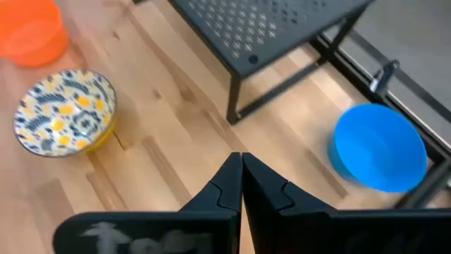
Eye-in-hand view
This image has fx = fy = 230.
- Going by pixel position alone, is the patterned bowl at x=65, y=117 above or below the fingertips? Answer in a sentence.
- In the camera image, the patterned bowl at x=65, y=117 is above the fingertips.
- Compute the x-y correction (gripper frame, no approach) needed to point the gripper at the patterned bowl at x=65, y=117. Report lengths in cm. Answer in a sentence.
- The gripper should go 23.6 cm to the left and 4.6 cm down.
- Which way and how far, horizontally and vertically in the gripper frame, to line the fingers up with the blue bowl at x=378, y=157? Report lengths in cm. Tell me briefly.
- You'd move 21.6 cm to the right and 10.6 cm down.
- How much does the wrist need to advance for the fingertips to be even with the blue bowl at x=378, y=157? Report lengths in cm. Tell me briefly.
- The blue bowl at x=378, y=157: 20.3 cm.
